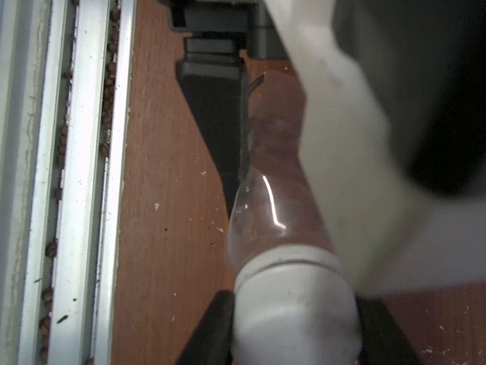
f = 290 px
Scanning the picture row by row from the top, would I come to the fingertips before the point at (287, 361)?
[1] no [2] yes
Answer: [2]
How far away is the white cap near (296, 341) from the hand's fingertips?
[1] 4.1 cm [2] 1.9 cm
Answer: [2]
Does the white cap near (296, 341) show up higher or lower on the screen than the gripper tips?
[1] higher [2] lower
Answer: [2]
